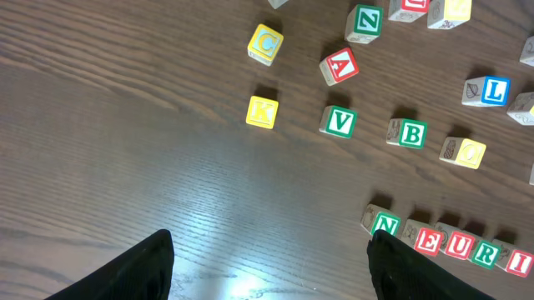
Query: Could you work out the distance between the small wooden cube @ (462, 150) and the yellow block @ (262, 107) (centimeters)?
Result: 23.4 cm
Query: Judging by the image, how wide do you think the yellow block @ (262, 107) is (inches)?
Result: 1.2 in
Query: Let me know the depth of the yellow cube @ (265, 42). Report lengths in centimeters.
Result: 28.3 cm
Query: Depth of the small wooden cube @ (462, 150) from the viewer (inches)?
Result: 12.1 in
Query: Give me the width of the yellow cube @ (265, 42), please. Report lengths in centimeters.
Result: 2.9 cm
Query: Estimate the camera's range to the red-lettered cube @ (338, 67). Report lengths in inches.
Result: 11.4 in
